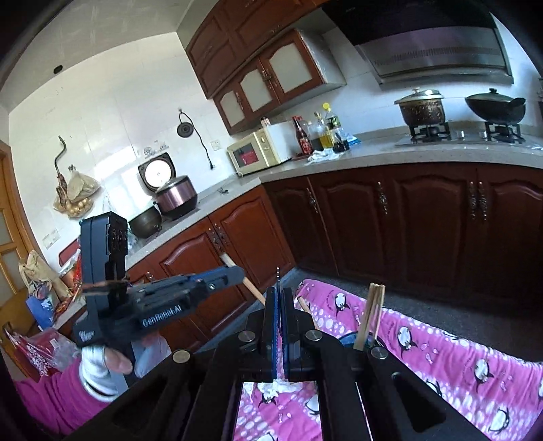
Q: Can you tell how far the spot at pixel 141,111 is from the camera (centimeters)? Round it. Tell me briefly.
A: About 118 cm from the camera.
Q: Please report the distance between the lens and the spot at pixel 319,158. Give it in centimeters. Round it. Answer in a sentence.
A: That's 100 cm.
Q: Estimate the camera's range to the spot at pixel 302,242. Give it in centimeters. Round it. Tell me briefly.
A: Somewhere near 139 cm.
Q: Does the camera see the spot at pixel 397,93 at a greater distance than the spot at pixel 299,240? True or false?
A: false
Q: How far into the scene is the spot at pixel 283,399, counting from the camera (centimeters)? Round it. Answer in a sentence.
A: The spot at pixel 283,399 sits about 35 cm away.
